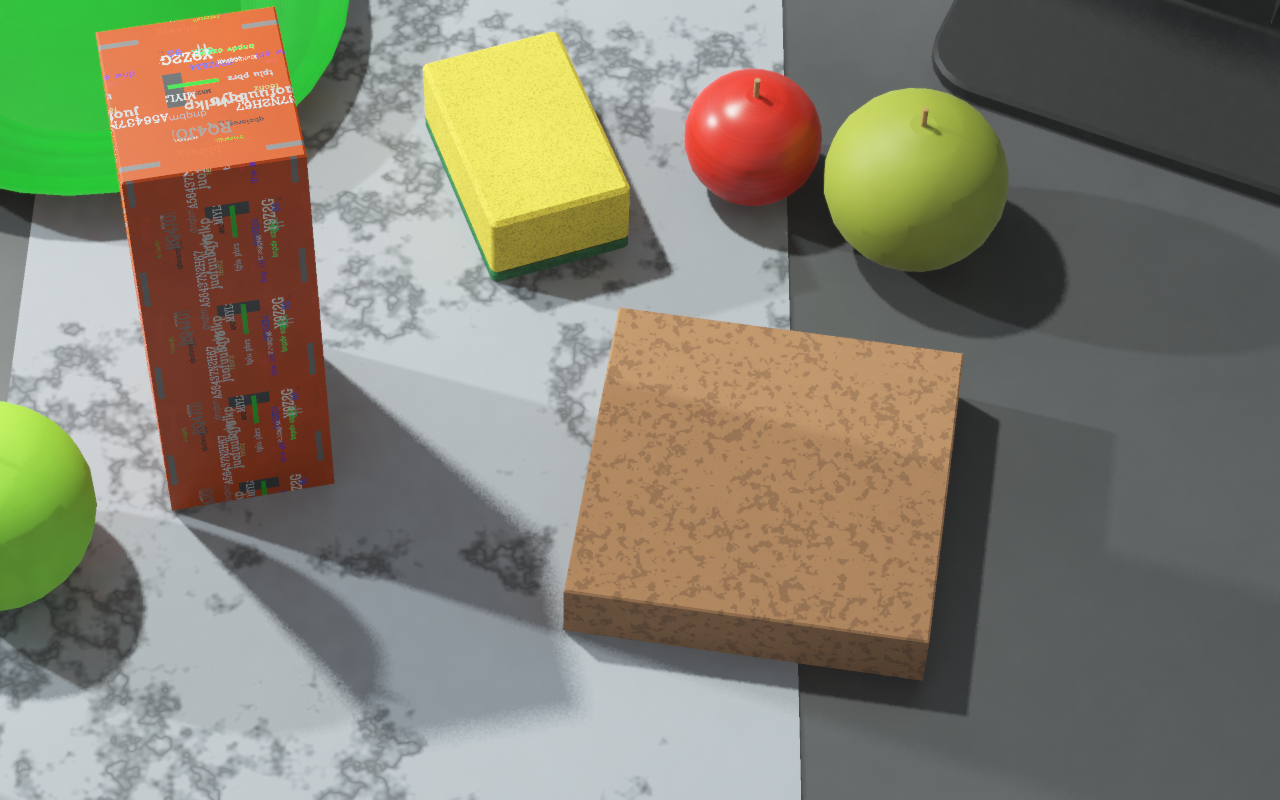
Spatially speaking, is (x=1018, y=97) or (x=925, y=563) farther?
(x=1018, y=97)

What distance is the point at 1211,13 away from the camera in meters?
1.59

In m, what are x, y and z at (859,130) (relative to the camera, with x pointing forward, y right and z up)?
(1.476, 0.093, 0.114)

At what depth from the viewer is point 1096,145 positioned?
1558mm

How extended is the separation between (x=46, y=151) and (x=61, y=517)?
9.12 inches

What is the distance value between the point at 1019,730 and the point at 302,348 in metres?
0.32

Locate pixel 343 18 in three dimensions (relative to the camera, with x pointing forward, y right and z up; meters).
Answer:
(1.561, -0.133, 0.170)

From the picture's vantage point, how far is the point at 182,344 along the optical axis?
1343 mm

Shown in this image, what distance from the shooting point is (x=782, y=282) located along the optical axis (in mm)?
1508

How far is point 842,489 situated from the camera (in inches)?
55.50

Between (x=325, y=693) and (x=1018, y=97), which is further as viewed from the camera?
(x=1018, y=97)

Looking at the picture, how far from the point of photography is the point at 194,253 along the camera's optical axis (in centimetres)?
130.0

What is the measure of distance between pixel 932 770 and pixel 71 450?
361 mm

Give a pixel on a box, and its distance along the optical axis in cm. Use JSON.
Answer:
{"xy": [766, 494], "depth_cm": 140.7}

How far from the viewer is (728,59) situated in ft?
5.19

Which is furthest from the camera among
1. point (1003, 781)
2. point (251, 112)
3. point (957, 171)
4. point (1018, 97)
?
point (1018, 97)

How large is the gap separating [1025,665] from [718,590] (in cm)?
12.9

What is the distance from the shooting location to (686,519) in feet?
4.59
